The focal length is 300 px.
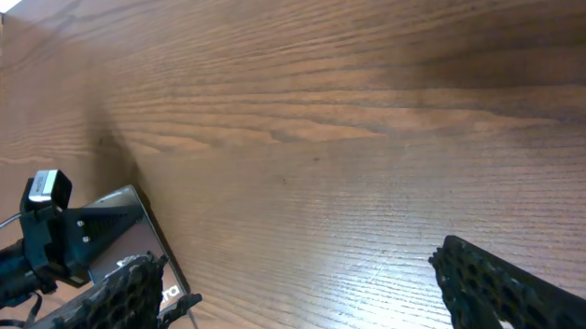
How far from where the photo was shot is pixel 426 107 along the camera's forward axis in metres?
0.222

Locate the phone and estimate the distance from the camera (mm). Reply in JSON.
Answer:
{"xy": [140, 242], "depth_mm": 356}

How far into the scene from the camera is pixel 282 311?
0.898ft

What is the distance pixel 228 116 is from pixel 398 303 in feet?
0.759

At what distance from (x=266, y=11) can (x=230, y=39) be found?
0.050 m

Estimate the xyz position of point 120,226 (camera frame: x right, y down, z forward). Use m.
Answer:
(-0.201, 0.072, 0.348)

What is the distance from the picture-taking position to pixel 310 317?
10.23 inches

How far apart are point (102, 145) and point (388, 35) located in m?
0.415

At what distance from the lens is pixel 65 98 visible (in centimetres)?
50.2

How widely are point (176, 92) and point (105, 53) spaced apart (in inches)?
7.20

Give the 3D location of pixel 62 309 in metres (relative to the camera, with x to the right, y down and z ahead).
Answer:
(-0.050, 0.031, 0.064)

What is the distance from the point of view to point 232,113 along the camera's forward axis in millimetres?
315

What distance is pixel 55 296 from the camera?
48.7cm

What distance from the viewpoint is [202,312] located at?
0.323 metres

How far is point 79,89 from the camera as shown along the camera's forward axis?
1.576 feet

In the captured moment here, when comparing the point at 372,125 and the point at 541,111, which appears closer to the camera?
the point at 541,111

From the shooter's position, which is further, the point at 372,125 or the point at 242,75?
the point at 242,75

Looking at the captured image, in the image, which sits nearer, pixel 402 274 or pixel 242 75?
pixel 402 274
